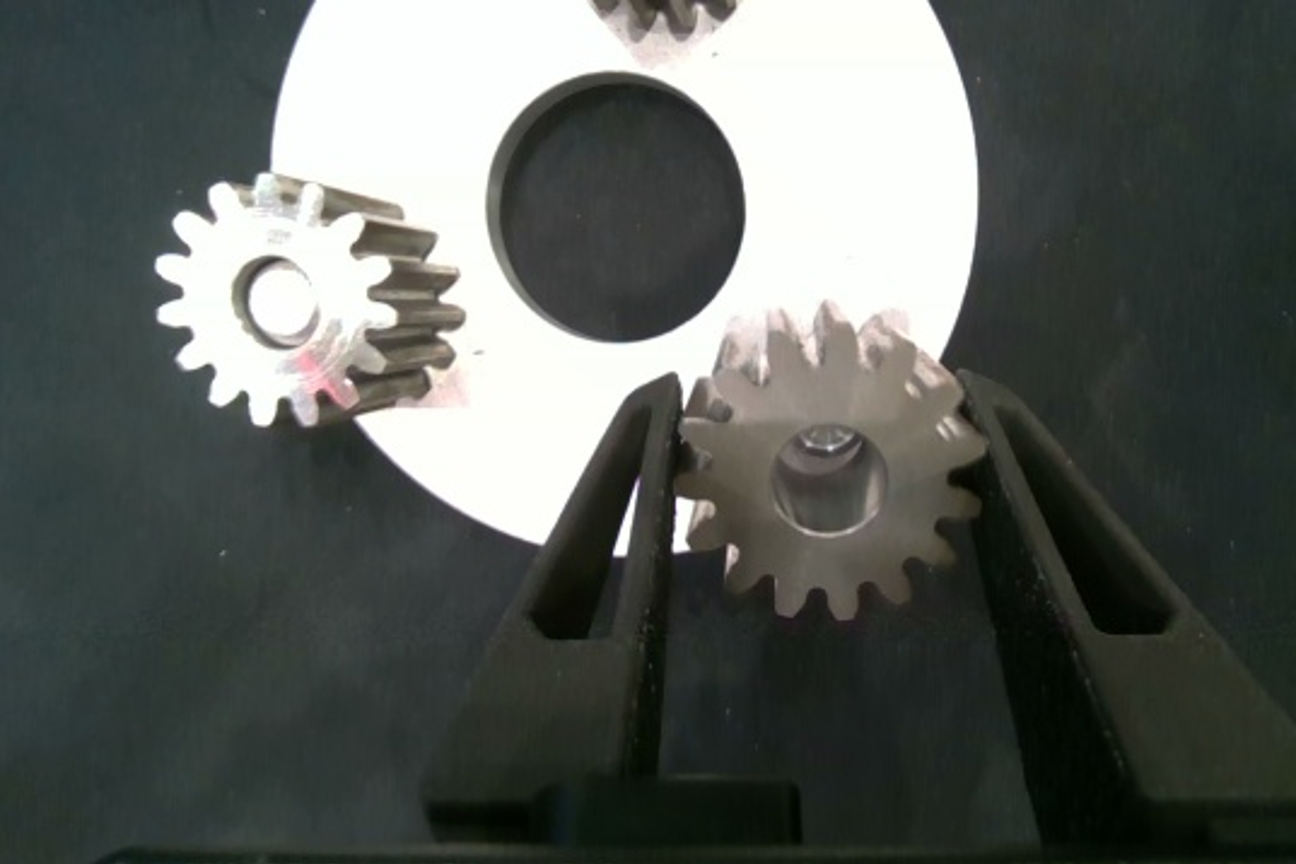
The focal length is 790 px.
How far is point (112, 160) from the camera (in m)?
0.163
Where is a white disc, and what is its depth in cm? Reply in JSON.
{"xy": [819, 76], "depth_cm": 14.2}
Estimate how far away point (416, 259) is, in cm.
14.5
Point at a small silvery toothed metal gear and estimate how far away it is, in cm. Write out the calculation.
Location: (310, 310)
Edges: (310, 184), (310, 425)
Size in the image = 425 - 184 = 241 px
Actual size ≈ 3.9 cm
Depth = focal length * actual size / size in the image = 790 * 3.9 / 241 = 12.8 cm
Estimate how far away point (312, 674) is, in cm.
18.1
